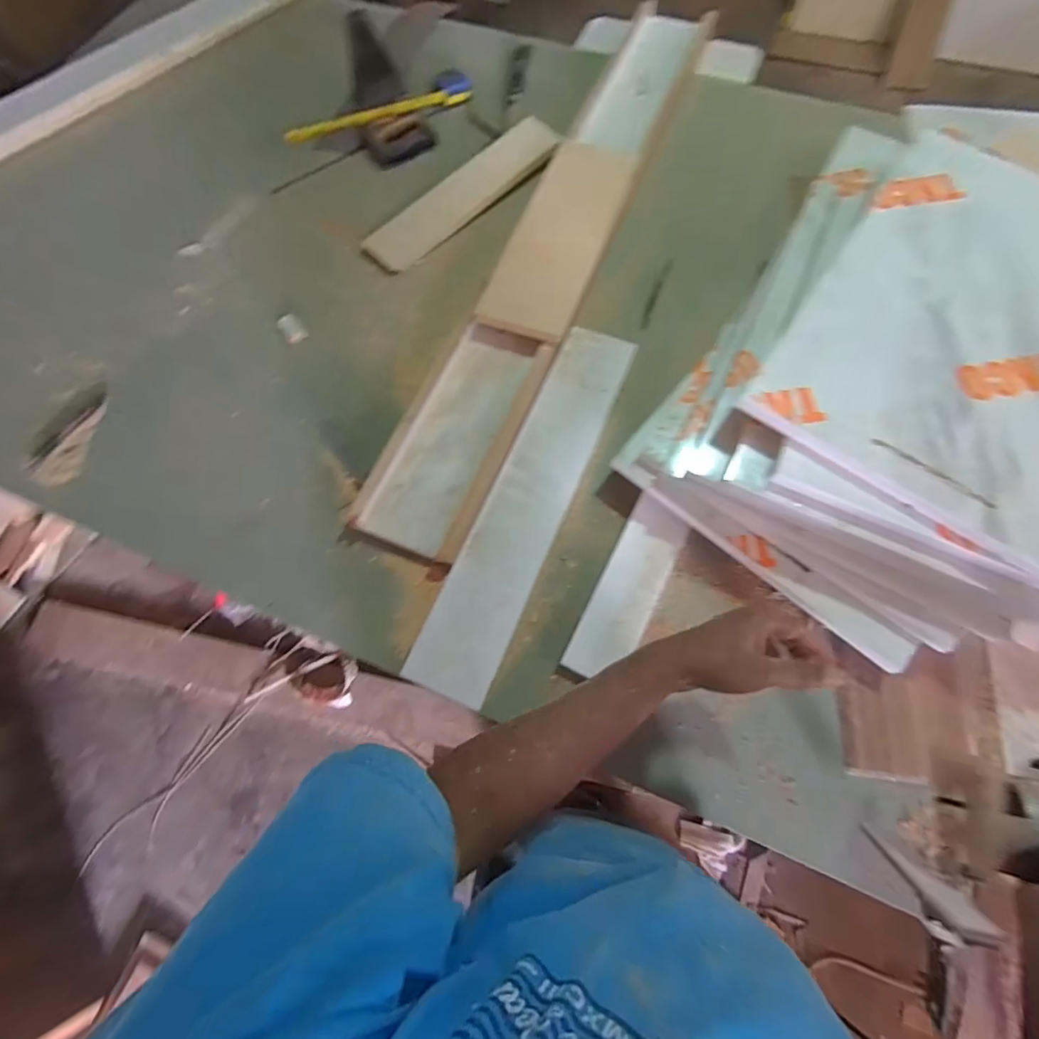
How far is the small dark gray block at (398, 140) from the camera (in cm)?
97.4
